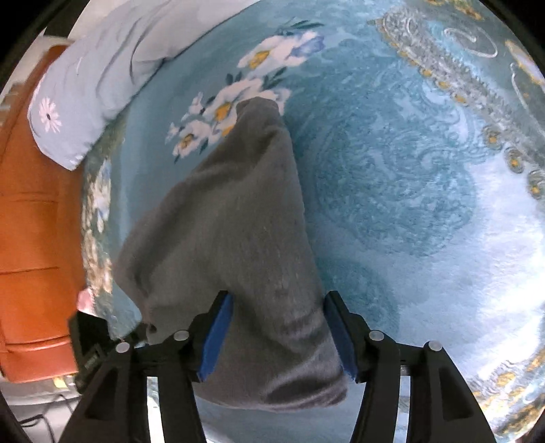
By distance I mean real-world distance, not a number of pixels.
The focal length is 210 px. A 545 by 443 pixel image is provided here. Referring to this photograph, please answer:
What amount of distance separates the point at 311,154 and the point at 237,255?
0.332 feet

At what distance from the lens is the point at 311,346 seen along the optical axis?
11.2 cm

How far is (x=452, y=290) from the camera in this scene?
11.0 centimetres

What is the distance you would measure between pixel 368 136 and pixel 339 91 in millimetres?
53

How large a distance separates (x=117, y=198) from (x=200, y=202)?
34.3 centimetres

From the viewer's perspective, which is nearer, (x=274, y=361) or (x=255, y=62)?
(x=274, y=361)

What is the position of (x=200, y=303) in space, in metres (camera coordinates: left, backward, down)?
(0.056, -0.143, 0.049)

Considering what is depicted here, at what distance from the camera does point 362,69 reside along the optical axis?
0.134m

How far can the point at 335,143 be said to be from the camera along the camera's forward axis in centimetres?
15.2

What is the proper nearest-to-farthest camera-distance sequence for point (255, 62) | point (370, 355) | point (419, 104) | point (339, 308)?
point (370, 355) < point (339, 308) < point (419, 104) < point (255, 62)

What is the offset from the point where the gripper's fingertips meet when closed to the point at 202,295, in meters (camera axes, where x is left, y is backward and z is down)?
(0.054, -0.013, 0.006)

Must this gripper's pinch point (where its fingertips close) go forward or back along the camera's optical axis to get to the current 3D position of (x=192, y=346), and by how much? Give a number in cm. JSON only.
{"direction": "back", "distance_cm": 5.8}

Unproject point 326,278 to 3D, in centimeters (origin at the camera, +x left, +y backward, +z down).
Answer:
(-3.9, -15.7, 3.3)

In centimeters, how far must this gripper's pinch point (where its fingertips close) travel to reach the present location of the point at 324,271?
4.8

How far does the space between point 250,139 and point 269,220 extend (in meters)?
0.072

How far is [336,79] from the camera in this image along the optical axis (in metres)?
0.147

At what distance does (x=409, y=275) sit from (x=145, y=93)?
0.540m

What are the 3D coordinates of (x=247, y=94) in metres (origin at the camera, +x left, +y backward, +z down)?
(0.031, -0.190, -0.156)

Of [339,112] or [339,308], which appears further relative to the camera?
[339,112]

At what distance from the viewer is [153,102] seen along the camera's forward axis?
29.0 cm

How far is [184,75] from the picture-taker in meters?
0.249

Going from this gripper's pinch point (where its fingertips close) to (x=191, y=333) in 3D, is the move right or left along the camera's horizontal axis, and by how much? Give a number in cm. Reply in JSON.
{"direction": "left", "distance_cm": 3.7}

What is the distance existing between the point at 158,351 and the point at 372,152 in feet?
0.586

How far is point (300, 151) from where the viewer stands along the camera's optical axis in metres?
0.166

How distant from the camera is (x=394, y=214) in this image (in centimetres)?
13.3

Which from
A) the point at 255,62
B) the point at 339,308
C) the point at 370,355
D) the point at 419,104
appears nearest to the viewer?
the point at 370,355

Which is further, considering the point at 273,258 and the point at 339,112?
the point at 339,112
